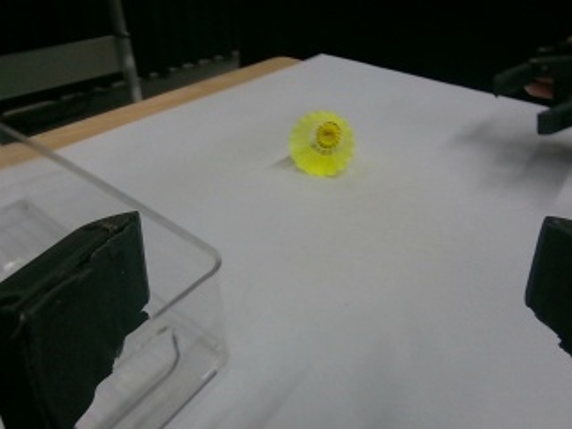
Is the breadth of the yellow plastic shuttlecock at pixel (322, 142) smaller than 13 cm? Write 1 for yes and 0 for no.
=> 1
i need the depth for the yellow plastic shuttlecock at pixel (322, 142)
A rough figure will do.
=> 15 in
